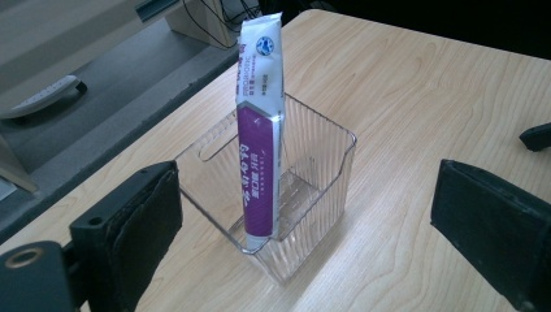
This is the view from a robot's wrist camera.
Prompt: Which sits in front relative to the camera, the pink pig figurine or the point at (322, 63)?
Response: No pink pig figurine visible

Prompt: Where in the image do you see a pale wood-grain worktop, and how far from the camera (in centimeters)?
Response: (416, 83), 36.6 centimeters

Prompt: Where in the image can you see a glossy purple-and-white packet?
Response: (260, 130)

